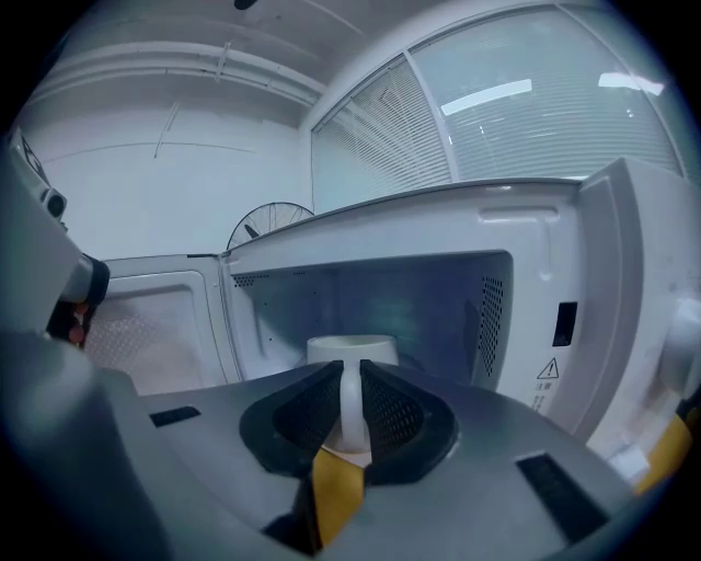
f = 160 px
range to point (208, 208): 99.7 centimeters.
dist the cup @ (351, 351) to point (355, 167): 114.6 centimeters.
